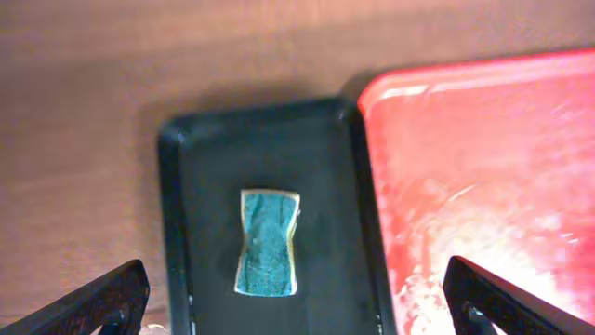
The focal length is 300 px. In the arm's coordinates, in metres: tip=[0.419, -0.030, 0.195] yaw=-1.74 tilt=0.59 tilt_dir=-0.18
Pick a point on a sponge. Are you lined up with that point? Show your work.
Sponge: pixel (270, 243)
Going straight down, the gripper lands at: (295, 231)
Gap right in the image ≈ -0.023 m
Gap up in the image ≈ -0.009 m
Image right, in the arm's axes = (cos(yaw), sin(yaw)) = (cos(-1.74), sin(-1.74)) = (-0.168, -0.986)
Image up, in the arm's axes = (-sin(yaw), cos(yaw)) = (0.986, -0.168)
Move = gap right × image right + gap up × image up = -0.023 × (-0.168, -0.986) + (-0.009) × (0.986, -0.168) = (-0.005, 0.024) m
New position = tip + move = (0.419, -0.030) + (-0.005, 0.024) = (0.414, -0.006) m
Length of the move = √((-0.005)² + 0.024²) = 0.025 m
Lined up (within 0.02 m)? 0.025 ≥ 0.02, so no
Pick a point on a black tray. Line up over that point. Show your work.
Black tray: pixel (209, 186)
Going straight down, the gripper lands at: (295, 231)
Gap right in the image ≈ -0.086 m
Gap up in the image ≈ 0.042 m
Image right, in the arm's axes = (cos(yaw), sin(yaw)) = (cos(-1.74), sin(-1.74)) = (-0.168, -0.986)
Image up, in the arm's axes = (-sin(yaw), cos(yaw)) = (0.986, -0.168)
Move = gap right × image right + gap up × image up = -0.086 × (-0.168, -0.986) + 0.042 × (0.986, -0.168) = (0.056, 0.078) m
New position = tip + move = (0.419, -0.030) + (0.056, 0.078) = (0.475, 0.048) m
Length of the move = √(0.056² + 0.078²) = 0.096 m
Lined up before the move (within 0.02 m)? 0.096 ≥ 0.02, so no
